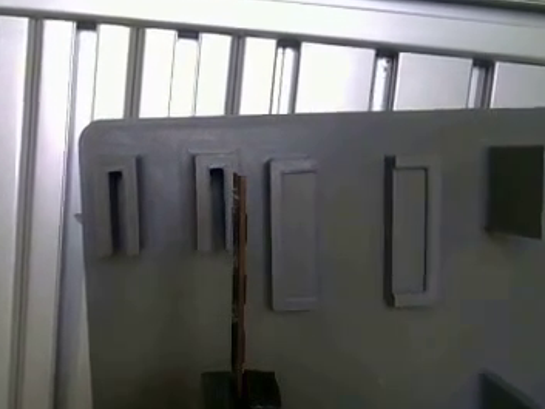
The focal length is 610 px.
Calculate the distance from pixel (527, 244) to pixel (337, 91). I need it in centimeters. about 9.9 centimeters
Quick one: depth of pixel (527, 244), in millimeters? about 260 millimeters
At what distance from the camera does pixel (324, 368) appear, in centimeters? about 25.0 centimeters
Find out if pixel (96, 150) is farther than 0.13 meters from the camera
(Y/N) Y
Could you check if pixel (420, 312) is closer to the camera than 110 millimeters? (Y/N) N
